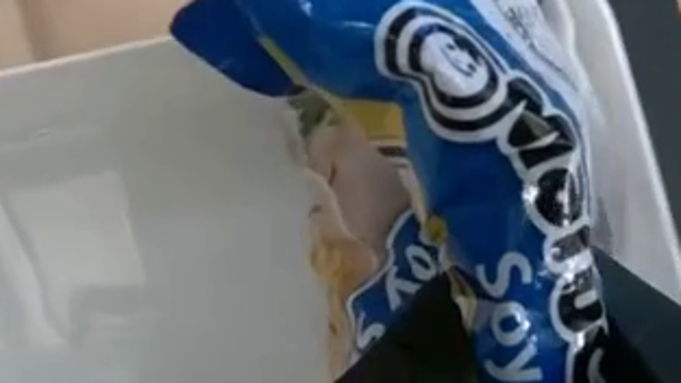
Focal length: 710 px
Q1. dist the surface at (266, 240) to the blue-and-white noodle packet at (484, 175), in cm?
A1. ~11.0 cm

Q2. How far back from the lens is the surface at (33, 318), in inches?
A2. ~6.8 in

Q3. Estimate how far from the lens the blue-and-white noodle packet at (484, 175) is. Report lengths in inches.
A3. ~2.8 in

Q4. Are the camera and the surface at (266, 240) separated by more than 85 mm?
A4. Yes

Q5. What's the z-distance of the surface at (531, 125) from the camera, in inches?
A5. ~2.8 in

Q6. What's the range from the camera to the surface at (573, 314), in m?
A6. ~0.071 m

